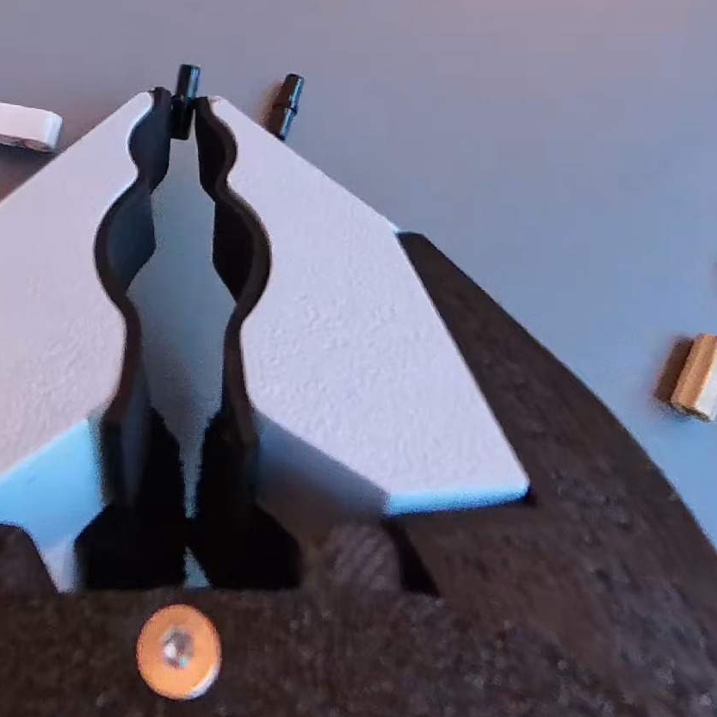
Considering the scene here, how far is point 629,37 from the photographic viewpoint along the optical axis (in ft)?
0.566

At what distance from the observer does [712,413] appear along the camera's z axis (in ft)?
0.529

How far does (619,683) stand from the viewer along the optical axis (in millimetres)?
65

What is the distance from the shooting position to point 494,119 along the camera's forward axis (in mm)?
165

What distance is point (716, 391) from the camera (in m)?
0.161

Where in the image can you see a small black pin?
[185,89]

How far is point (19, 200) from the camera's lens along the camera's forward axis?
90mm

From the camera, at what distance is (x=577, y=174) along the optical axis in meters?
0.167

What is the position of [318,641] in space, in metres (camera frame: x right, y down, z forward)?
(-0.004, 0.019, 0.058)

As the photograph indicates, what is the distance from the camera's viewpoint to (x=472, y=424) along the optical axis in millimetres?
78
